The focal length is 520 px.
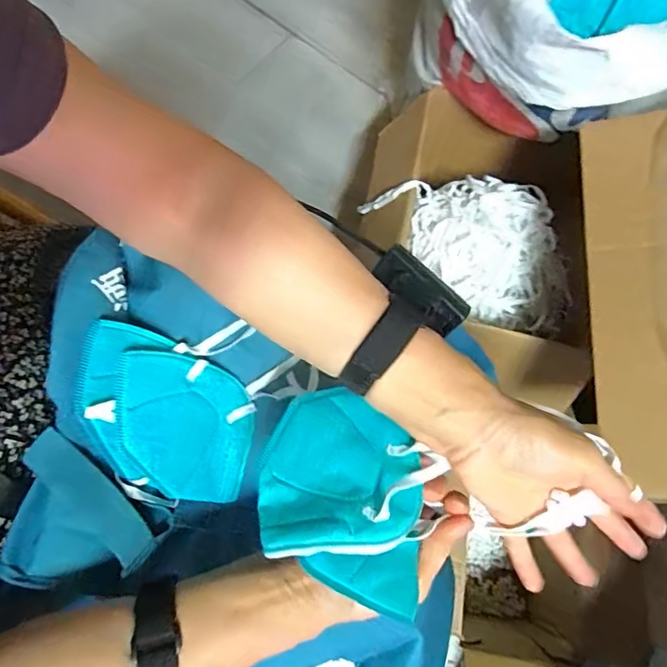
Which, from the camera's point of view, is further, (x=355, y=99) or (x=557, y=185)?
(x=355, y=99)

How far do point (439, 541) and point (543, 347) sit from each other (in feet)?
1.143

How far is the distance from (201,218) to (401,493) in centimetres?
20.8

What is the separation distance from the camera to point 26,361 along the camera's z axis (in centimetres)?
37.6

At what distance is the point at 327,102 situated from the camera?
1178mm

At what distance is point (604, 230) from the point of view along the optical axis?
1.743 feet

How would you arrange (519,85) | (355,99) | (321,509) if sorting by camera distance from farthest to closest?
(355,99) → (519,85) → (321,509)

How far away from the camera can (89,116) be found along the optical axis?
0.264 metres

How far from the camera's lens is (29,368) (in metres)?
0.376

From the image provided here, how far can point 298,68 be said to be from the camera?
3.943 feet

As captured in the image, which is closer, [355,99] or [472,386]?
[472,386]

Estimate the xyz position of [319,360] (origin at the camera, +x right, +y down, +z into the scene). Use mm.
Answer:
(-9, 17, 330)

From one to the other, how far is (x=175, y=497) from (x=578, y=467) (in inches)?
10.94

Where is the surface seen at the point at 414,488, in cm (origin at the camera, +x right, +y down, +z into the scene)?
(5.2, 9.9, 33.1)

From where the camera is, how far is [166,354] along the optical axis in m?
0.406

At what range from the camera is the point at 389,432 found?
1.191 feet

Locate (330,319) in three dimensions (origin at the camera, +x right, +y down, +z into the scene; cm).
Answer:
(-0.2, -0.9, 31.2)

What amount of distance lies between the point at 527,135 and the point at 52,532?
69.7cm

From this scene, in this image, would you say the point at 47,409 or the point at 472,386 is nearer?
the point at 472,386

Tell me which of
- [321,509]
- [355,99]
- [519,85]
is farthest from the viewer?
[355,99]

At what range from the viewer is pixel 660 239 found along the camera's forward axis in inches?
19.58

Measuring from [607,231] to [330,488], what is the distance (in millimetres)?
399

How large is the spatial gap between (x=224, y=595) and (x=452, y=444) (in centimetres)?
16.9
